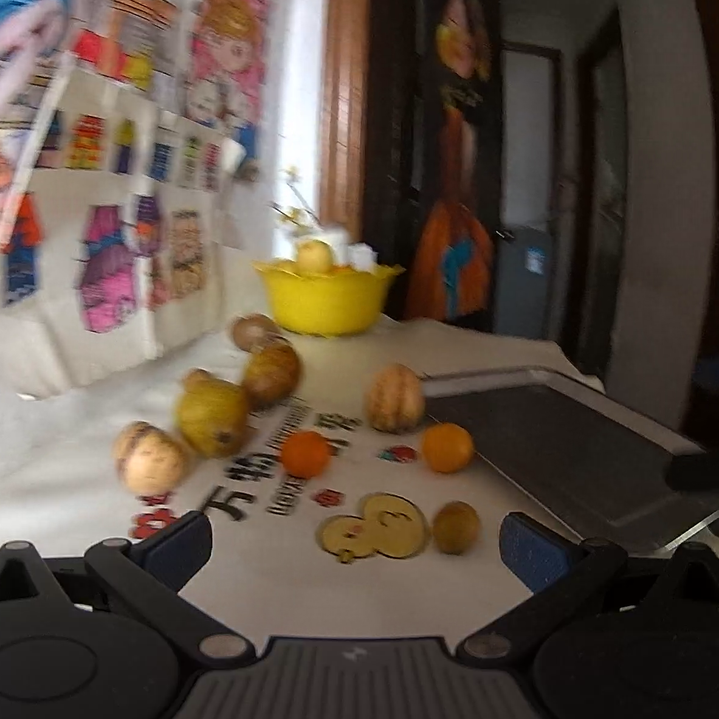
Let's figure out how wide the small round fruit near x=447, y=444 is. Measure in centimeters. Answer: 3.7 cm.
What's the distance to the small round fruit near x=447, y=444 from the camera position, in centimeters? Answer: 30.2 cm.
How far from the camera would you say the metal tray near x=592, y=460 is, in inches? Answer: 12.7 in.
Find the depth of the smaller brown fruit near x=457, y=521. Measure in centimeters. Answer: 22.3 cm.
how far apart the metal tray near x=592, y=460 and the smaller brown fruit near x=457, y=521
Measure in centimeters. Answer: 16.9 cm.
